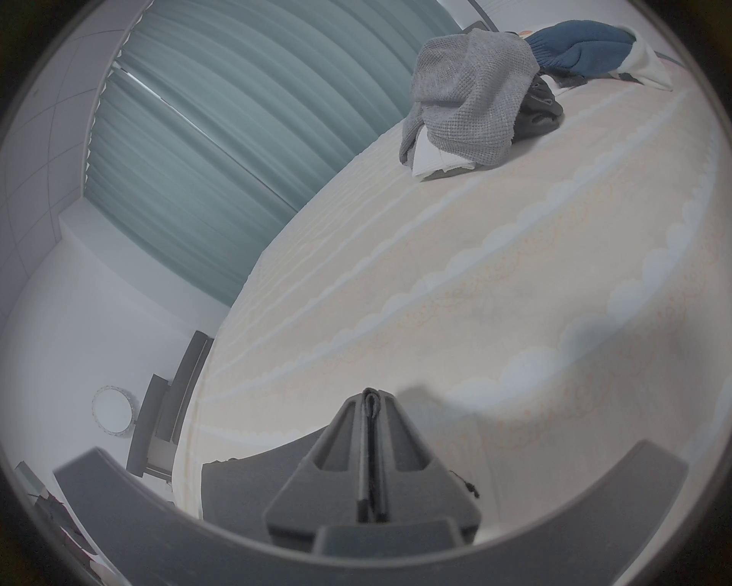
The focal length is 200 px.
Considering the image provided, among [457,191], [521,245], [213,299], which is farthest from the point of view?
[213,299]

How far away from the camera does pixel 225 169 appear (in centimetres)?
109.0

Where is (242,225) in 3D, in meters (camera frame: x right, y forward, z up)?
(-1.023, 1.422, 0.564)

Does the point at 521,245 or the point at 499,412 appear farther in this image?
the point at 521,245

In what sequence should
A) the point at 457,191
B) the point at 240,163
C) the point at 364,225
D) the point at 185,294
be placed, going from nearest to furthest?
the point at 457,191
the point at 364,225
the point at 240,163
the point at 185,294

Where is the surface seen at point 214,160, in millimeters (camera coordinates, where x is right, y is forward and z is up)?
(-1087, 1023, 951)

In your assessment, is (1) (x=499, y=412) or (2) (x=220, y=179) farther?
(2) (x=220, y=179)

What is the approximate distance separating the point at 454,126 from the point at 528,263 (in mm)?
139

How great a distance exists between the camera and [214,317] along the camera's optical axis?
197.8cm

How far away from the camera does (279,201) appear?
130.6 centimetres

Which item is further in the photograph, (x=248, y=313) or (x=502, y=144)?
(x=248, y=313)

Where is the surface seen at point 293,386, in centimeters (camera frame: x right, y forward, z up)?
(-7.0, 17.3, -8.9)

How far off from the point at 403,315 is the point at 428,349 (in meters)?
0.033

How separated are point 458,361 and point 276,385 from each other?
0.631 ft

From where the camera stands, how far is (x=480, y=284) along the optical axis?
0.104m

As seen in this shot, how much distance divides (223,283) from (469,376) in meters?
2.436

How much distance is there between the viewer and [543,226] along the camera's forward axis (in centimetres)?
8.9

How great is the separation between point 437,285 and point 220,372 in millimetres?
558

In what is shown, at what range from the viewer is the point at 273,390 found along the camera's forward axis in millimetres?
194

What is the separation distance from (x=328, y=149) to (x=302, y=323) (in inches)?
50.67

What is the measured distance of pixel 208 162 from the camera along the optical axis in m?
1.024

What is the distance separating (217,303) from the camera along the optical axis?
2.056 meters

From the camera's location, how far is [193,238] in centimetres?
146.2
